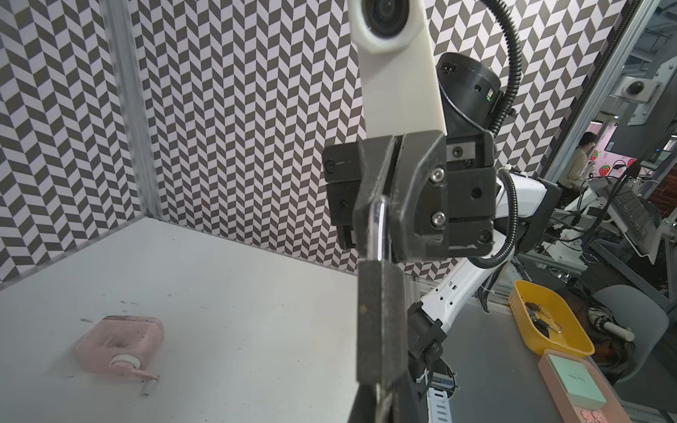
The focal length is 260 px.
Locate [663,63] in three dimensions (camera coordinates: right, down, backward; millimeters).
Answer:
(673, -297, -463)

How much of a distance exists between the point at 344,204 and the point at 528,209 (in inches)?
13.16

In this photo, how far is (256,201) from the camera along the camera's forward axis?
2.574 ft

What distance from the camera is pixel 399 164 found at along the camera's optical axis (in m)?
0.108

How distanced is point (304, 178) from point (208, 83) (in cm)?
29.3

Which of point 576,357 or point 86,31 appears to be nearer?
point 576,357

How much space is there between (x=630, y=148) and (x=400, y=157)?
2.132ft

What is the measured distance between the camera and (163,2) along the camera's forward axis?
2.104 feet

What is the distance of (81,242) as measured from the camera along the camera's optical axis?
0.683m

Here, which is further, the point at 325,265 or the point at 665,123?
the point at 325,265

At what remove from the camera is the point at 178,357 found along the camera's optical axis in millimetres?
463

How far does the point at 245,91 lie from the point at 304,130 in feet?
0.502

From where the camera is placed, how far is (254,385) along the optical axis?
0.435 m

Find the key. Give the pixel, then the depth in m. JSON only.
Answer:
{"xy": [380, 403], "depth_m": 0.061}

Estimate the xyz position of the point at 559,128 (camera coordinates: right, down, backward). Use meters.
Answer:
(0.500, -0.180, -0.529)

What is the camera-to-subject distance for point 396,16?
0.426 feet

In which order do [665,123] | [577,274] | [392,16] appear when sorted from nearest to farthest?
[392,16]
[665,123]
[577,274]

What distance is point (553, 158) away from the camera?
54.0 cm

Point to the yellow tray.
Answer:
[548, 326]

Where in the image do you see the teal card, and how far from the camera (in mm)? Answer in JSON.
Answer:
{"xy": [574, 381], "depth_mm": 454}
